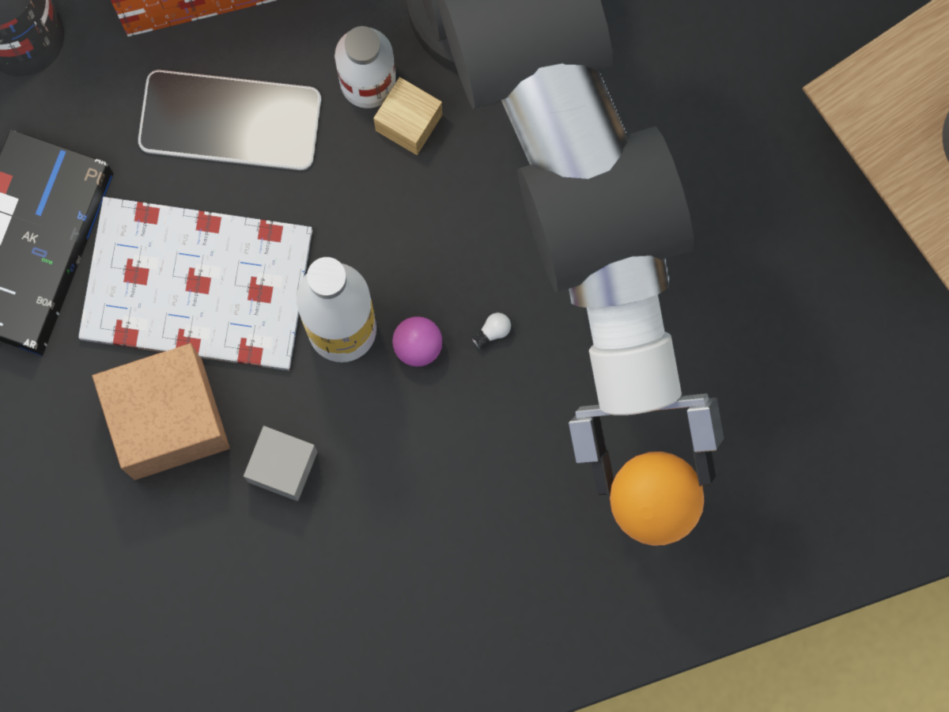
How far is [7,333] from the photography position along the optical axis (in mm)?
2160

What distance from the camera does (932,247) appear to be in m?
2.151

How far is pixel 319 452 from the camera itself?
2185mm

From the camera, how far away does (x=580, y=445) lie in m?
2.076

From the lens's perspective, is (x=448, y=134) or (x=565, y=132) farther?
(x=448, y=134)

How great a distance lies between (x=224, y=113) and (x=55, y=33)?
0.529 ft

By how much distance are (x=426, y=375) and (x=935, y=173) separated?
18.50 inches

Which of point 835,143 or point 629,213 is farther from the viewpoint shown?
point 835,143

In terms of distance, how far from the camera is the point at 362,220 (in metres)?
2.219

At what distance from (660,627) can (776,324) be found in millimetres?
283

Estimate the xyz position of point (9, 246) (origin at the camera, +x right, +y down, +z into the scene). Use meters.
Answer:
(-0.400, -0.094, 2.173)

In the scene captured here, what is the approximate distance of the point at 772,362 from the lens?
2.198 m

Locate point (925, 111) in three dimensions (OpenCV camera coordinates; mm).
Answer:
(387, -209, 2170)

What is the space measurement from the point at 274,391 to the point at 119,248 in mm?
184

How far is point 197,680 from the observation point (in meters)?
2.153

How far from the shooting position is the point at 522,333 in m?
2.202
